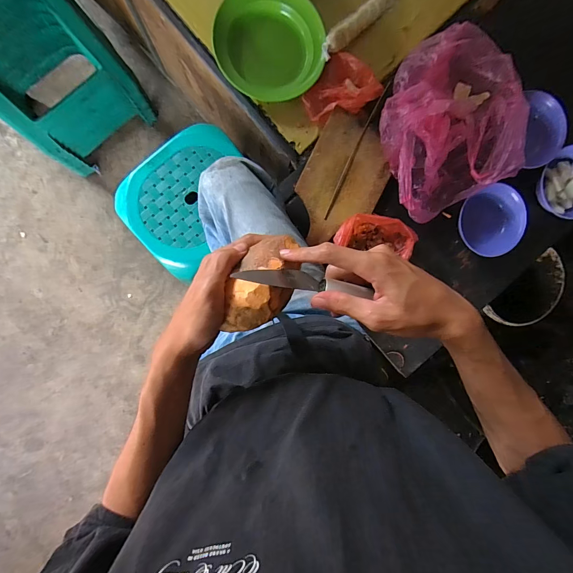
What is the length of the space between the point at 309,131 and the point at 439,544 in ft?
2.325

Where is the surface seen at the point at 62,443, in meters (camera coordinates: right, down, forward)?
(-0.974, 0.690, 1.427)

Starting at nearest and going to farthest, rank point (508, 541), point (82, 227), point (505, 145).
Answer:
point (508, 541), point (505, 145), point (82, 227)

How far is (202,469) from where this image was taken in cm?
30.5

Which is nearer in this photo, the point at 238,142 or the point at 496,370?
the point at 496,370

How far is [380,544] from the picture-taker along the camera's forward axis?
7.82 inches

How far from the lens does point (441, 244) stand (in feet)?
2.359

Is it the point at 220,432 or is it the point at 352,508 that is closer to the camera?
the point at 352,508

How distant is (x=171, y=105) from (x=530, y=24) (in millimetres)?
1210

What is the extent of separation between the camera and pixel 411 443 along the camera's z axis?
30.1cm

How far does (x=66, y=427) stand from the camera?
1.429 meters

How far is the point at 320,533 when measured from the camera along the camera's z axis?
0.210 metres

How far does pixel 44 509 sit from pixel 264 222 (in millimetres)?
1746

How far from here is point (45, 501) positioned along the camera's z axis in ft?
4.691

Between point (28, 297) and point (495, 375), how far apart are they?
1.680 metres

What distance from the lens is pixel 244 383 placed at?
1.399ft

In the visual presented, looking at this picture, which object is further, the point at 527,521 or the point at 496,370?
the point at 496,370

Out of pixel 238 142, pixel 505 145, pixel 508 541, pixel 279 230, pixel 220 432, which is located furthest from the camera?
pixel 238 142

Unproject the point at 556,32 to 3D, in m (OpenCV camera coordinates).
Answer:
(0.679, -0.629, 0.857)

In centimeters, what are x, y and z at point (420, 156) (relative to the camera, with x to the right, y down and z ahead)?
(26.1, -24.7, 65.1)

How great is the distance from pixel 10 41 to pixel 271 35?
64.7 centimetres

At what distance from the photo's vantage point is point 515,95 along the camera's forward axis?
2.142 ft

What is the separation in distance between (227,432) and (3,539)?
184.8cm
